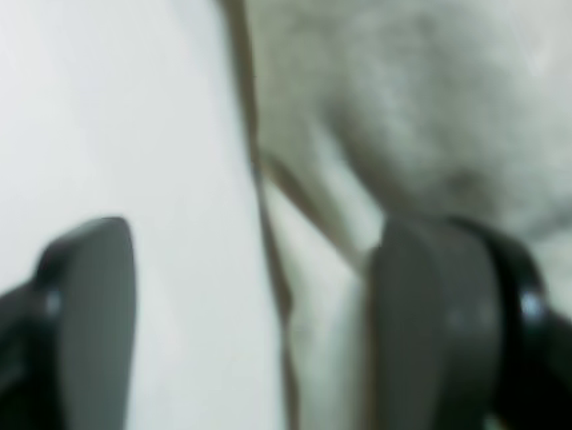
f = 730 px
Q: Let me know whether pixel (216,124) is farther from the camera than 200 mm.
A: no
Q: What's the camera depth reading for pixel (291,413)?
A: about 116 mm
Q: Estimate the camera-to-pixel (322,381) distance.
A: about 109 mm
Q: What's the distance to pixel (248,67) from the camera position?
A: about 130 mm
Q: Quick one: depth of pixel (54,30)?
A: about 118 mm
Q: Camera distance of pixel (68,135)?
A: about 115 mm
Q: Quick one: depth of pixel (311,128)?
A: about 117 mm
